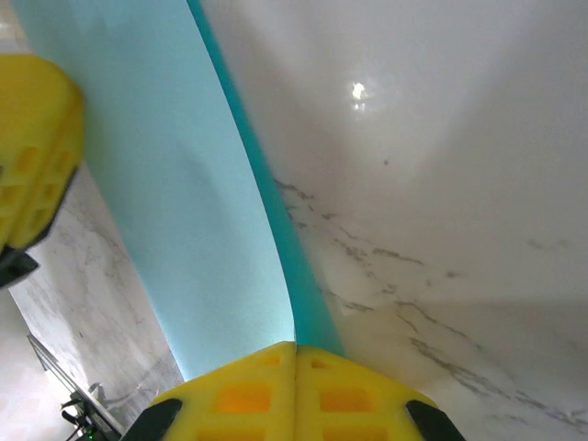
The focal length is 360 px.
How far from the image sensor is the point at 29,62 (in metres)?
0.107

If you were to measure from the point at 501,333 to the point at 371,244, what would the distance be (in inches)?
1.06

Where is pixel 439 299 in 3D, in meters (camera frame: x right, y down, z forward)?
(0.027, 0.014, 0.066)

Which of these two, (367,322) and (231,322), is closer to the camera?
(367,322)

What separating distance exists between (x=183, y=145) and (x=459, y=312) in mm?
80

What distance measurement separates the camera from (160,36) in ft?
0.289

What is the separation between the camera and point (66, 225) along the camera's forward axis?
0.206 m

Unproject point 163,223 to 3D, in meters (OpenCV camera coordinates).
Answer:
(-0.046, 0.000, 0.126)

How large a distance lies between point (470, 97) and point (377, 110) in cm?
1.5

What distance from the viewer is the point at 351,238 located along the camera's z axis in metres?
0.074

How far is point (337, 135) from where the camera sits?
0.220 feet

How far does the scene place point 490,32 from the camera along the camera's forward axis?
0.046 metres

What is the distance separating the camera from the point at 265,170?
0.272 feet

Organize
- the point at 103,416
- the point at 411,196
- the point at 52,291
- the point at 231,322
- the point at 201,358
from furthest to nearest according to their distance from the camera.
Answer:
the point at 103,416 > the point at 52,291 > the point at 201,358 > the point at 231,322 > the point at 411,196

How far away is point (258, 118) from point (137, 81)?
0.047m

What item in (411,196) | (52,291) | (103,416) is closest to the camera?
(411,196)

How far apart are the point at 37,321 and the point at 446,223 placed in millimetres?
550

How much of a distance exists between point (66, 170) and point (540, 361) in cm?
15.3

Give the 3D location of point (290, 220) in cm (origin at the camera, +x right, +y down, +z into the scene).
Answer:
(-0.1, -0.1, 8.4)

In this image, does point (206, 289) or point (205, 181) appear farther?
point (206, 289)

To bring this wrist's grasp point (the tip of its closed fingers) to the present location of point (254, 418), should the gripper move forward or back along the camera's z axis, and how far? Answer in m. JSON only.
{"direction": "back", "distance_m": 0.035}

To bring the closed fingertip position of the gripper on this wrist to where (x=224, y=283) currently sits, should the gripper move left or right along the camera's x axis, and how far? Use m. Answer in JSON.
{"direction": "left", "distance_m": 0.022}

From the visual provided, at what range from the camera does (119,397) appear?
0.300 meters

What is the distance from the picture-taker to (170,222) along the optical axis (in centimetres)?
12.2

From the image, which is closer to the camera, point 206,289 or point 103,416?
point 206,289

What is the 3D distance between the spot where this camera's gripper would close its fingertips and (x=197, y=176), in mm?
57

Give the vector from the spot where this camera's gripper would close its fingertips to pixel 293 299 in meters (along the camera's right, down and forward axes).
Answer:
(-0.001, -0.016, 0.002)
